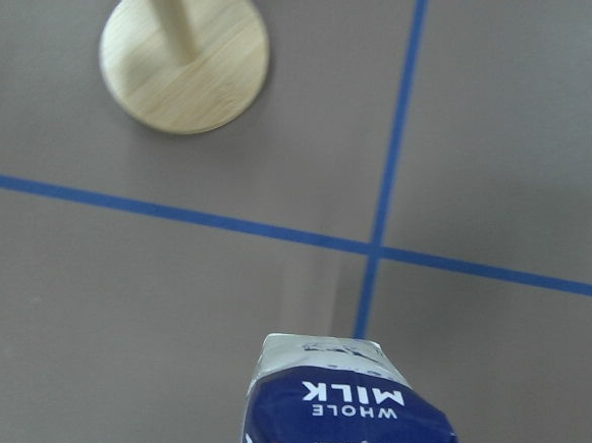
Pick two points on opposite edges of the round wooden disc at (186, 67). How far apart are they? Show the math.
Actual size ≈ 13.0 cm
Edges: (101, 67), (267, 67)
Size in the image = 267 - 101 = 166 px
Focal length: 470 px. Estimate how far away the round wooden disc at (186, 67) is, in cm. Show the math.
Depth = focal length * actual size / size in the image = 470 * 13.0 / 166 = 36.8 cm
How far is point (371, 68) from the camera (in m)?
0.400
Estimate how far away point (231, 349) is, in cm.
37.5
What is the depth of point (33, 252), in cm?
36.4
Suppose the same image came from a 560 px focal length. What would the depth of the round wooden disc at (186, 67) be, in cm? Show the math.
Depth = focal length * actual size / size in the image = 560 * 13.0 / 166 = 43.9 cm
